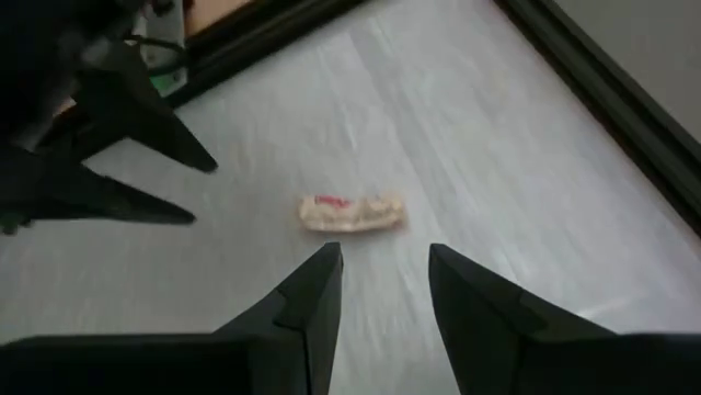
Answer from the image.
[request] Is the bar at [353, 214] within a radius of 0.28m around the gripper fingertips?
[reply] Yes
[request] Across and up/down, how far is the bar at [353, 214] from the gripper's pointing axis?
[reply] 0.009m to the left / 0.037m down
